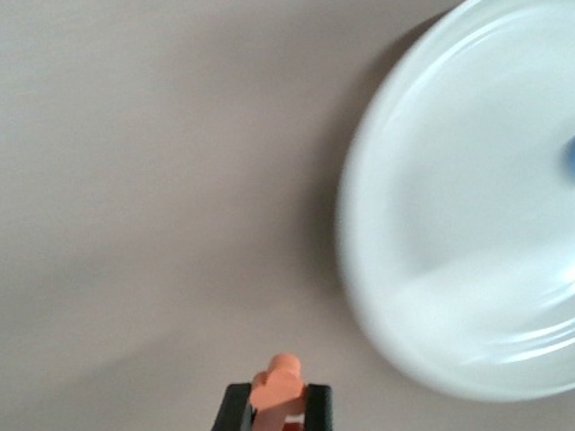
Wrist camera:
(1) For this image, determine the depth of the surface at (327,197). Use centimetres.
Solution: From where the picture was taken, the surface at (327,197) is about 23.5cm away.
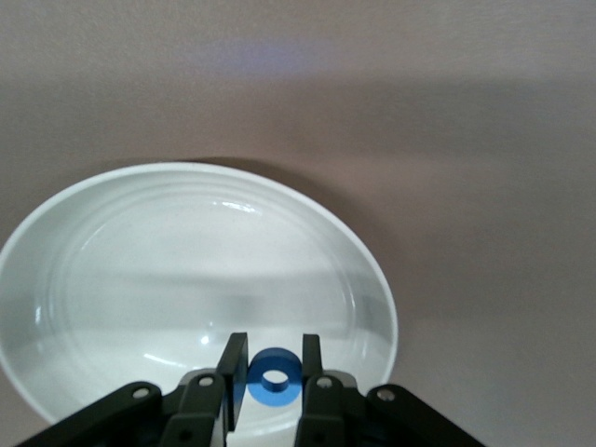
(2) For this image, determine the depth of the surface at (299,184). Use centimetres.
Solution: From where the picture was taken, the surface at (299,184) is about 17.1cm away.
